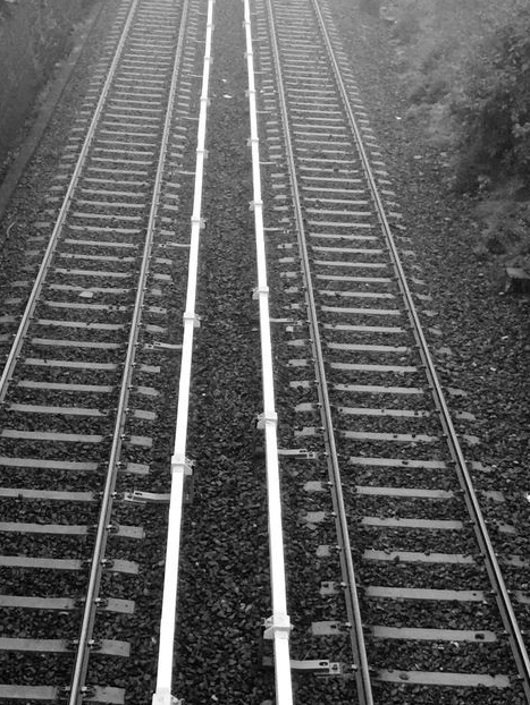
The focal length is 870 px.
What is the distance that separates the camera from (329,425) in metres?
9.77

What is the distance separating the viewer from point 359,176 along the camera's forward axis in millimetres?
15896

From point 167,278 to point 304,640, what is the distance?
6.51 m

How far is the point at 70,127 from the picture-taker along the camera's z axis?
666 inches

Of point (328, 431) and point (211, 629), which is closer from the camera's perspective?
point (211, 629)

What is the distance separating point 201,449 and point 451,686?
12.3 feet

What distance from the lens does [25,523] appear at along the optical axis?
833 centimetres

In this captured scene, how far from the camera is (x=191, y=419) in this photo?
990 cm

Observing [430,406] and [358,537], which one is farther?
[430,406]

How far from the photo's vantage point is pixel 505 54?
16.9 meters

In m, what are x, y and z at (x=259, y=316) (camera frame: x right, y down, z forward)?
(-0.08, -0.45, 11.75)

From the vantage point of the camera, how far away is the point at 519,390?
36.2ft

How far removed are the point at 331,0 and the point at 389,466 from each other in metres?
19.9

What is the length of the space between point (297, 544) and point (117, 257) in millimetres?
6081

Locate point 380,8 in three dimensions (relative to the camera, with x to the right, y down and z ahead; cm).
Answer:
(330, -974, 2631)

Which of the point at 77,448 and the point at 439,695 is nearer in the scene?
the point at 439,695

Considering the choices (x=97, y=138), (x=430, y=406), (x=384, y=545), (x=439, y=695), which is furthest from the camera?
(x=97, y=138)

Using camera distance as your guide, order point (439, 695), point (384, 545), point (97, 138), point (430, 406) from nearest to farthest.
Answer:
point (439, 695) < point (384, 545) < point (430, 406) < point (97, 138)

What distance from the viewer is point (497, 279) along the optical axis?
532 inches

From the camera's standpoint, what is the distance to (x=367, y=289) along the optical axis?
41.5 feet

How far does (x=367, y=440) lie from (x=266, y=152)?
822 cm

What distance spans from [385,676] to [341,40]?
19.0m

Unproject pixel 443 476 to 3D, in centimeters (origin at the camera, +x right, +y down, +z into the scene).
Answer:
(193, 136, 934)
